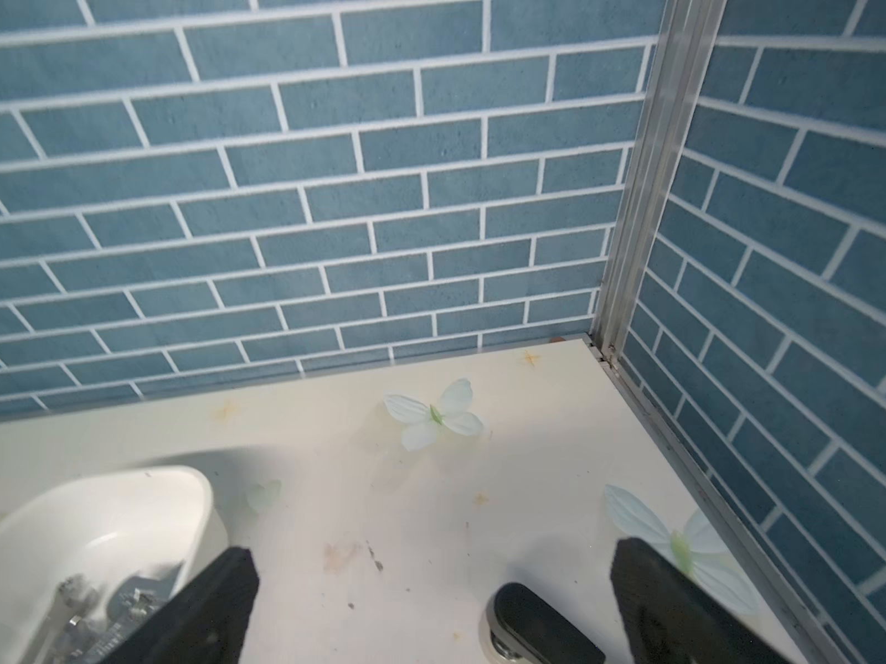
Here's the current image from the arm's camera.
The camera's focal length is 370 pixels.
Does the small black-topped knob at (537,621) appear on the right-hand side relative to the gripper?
yes
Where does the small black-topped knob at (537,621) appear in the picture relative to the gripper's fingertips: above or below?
below
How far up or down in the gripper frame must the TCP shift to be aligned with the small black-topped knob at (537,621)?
down 14.5cm
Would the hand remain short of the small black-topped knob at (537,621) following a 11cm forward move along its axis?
no
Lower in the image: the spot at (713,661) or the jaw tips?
the spot at (713,661)
